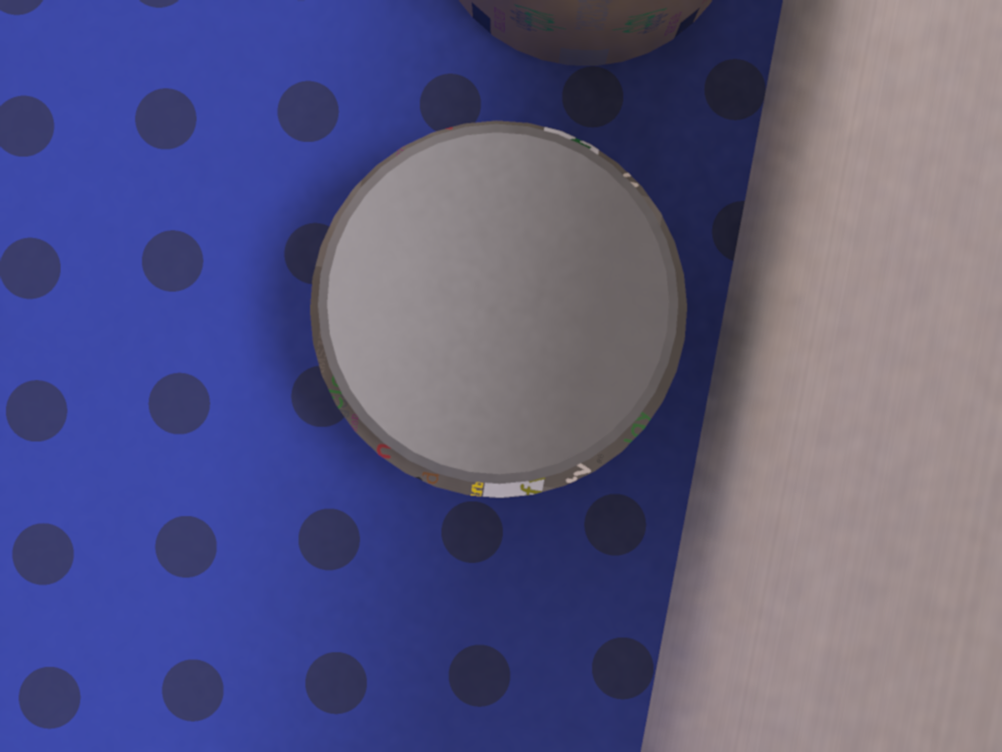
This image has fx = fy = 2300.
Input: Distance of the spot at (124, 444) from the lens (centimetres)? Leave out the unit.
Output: 55.8
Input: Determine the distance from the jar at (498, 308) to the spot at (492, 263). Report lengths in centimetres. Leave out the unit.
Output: 0.9
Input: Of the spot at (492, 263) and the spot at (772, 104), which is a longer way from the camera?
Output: spot at (772, 104)
